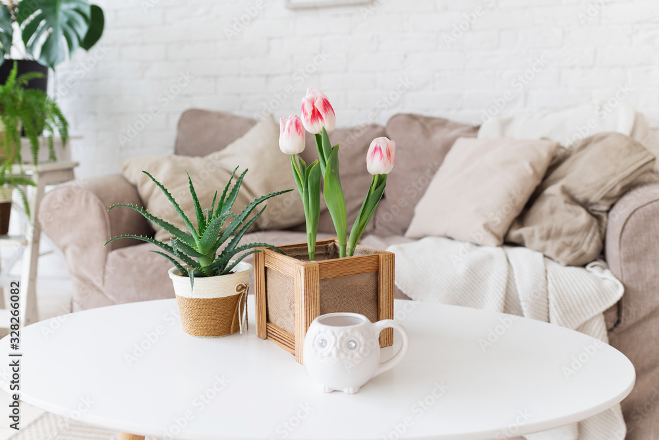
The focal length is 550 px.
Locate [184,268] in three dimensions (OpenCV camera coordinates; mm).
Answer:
(-260, 87, 986)

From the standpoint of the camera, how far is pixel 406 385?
77 centimetres

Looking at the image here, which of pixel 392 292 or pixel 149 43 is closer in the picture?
pixel 392 292

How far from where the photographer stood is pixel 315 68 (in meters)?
2.57

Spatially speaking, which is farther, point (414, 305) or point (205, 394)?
point (414, 305)

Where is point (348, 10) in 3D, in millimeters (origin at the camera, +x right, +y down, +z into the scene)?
(85, -949, 2494)

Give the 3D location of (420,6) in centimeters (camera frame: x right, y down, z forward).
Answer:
(40, -93, 241)

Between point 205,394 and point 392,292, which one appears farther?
point 392,292

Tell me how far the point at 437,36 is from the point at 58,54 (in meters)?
1.61

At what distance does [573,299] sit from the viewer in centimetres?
148

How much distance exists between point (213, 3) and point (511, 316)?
219 centimetres

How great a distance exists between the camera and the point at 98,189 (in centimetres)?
186

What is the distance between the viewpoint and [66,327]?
101cm

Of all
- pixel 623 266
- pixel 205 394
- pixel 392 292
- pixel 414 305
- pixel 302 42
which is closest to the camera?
pixel 205 394

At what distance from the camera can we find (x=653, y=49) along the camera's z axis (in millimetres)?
2182

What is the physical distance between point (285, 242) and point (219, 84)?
3.74 ft

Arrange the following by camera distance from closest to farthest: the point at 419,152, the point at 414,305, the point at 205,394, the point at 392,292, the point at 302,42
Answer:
the point at 205,394 → the point at 392,292 → the point at 414,305 → the point at 419,152 → the point at 302,42

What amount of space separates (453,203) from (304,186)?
41.5 inches

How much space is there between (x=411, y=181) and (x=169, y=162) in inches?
36.9

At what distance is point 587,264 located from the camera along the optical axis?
1631mm

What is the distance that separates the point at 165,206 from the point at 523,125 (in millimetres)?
1383

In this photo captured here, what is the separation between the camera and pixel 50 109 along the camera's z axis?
228cm

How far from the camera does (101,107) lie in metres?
2.84
